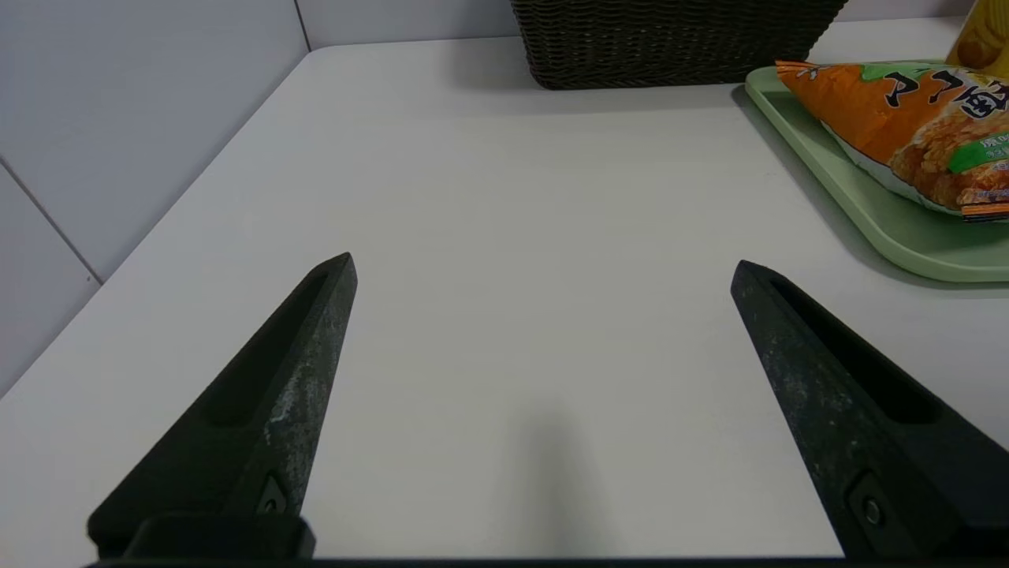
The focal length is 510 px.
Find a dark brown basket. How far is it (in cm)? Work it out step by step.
Position in the image: (601, 42)
Endpoints: (525, 44), (813, 44)
Size in pixels = 813 - 525 = 288 px
Physical size ≈ 23.7 cm
Distance = focal length · physical size / size in pixels = 510 · 23.7 / 288 = 42.0 cm
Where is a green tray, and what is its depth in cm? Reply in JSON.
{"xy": [951, 251], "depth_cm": 26.3}
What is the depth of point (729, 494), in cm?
17.9
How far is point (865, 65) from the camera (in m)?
0.334
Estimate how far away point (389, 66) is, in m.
0.525
